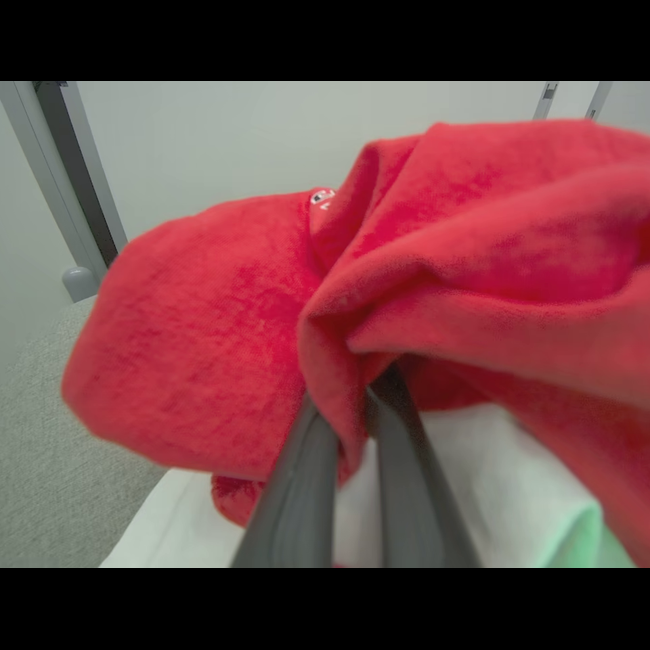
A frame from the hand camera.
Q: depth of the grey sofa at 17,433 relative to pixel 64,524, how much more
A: 41 mm
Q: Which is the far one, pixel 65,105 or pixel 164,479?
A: pixel 65,105
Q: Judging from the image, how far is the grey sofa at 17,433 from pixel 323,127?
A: 582 mm
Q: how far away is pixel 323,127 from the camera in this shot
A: 575 mm
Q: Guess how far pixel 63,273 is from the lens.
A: 505 mm
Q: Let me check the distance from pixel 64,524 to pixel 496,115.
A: 1010 mm
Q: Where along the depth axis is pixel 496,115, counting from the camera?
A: 756 mm
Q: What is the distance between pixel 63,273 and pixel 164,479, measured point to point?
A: 481 mm
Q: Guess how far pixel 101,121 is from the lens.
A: 425 mm
